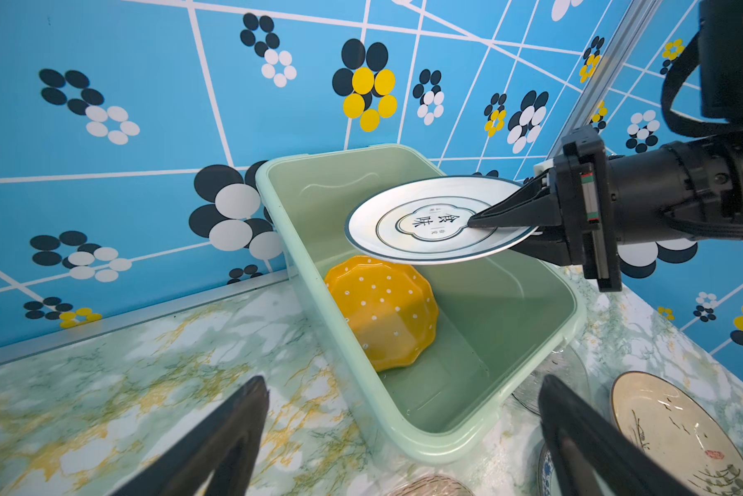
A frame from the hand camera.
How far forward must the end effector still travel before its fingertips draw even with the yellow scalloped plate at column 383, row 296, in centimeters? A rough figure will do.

30

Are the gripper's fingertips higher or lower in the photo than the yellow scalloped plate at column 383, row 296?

lower

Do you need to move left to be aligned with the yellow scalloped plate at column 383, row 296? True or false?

true

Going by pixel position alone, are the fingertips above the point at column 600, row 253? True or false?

false

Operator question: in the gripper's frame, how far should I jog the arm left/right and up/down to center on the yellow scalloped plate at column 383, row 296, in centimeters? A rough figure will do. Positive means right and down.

(-3, 21)

